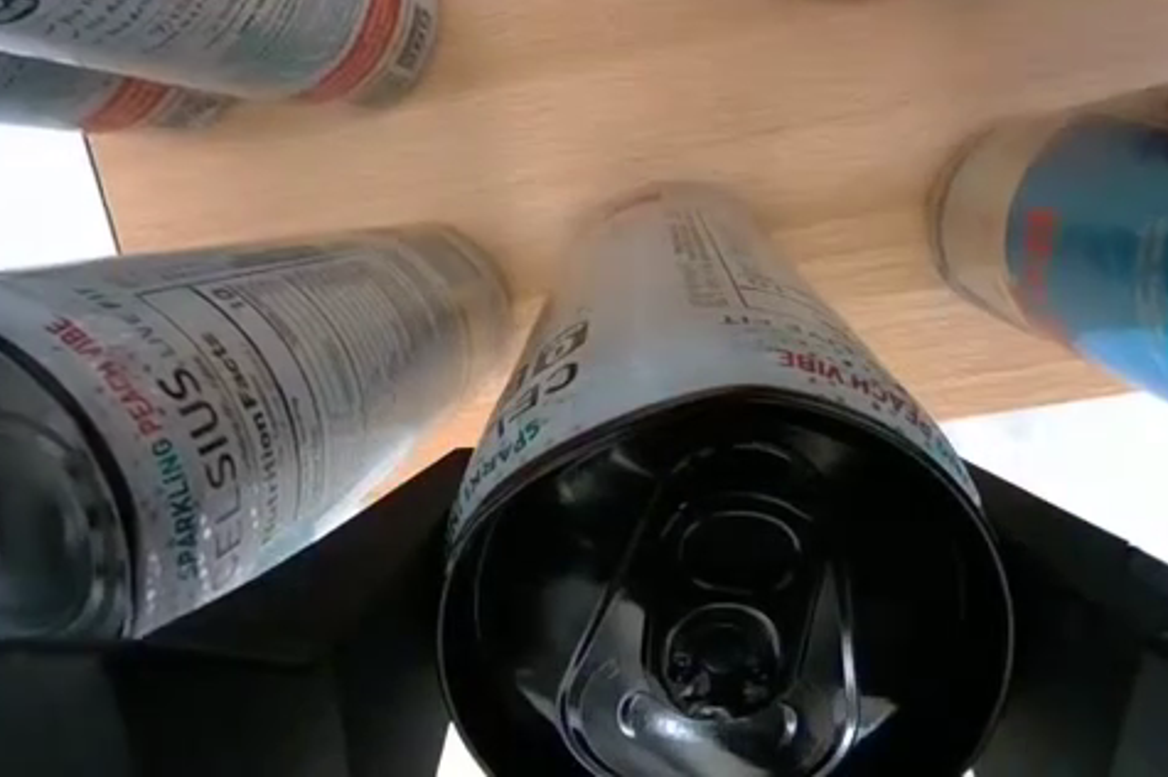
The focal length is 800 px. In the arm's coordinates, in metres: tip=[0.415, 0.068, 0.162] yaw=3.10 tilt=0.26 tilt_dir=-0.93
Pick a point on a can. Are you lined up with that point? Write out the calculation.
Can: at (724, 556)
Going straight down, the gripper lands at: (675, 482)
Gap right in the picture ≈ 0.007 m
Gap up in the picture ≈ 0.003 m
Picture right, in the arm's axes = (cos(yaw), sin(yaw)) = (cos(3.10), sin(3.10)) = (-0.999, 0.042)
Picture up, in the arm's axes = (-sin(yaw), cos(yaw)) = (-0.042, -0.999)
Move = gap right · picture right + gap up · picture up = 0.007 · (-0.999, 0.042) + 0.003 · (-0.042, -0.999) = (-0.007, -0.003) m
New position = tip + move = (0.415, 0.068) + (-0.007, -0.003) = (0.408, 0.065) m
Length of the move = √((-0.007)² + (-0.003)²) = 0.008 m
Lined up (within 0.02 m)? 0.008 < 0.02, so yes
